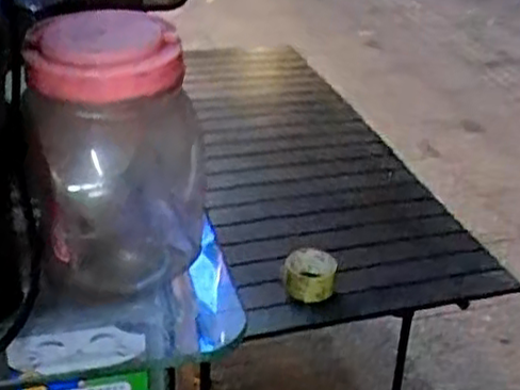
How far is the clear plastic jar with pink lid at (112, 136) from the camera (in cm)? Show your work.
Edge pixels: (101, 10), (129, 294)
Real size ≈ 20.4 cm
Size in the image = sqrt((129 - 101)^2 + (294 - 10)^2) = 285 px
Focal length ≈ 760 px
Distance = focal length * real size / size in the image = 760 * 20.4 / 285 = 54.4 cm
